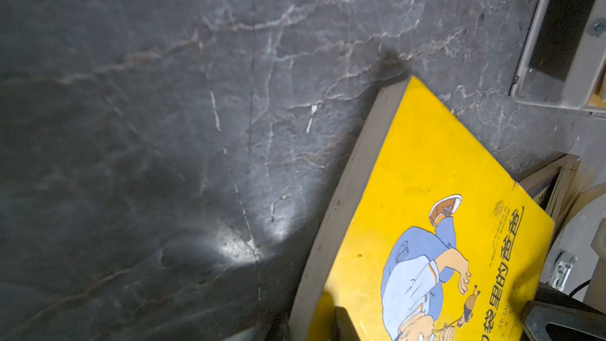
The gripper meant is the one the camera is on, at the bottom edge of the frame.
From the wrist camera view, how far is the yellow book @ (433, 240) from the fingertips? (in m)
0.065

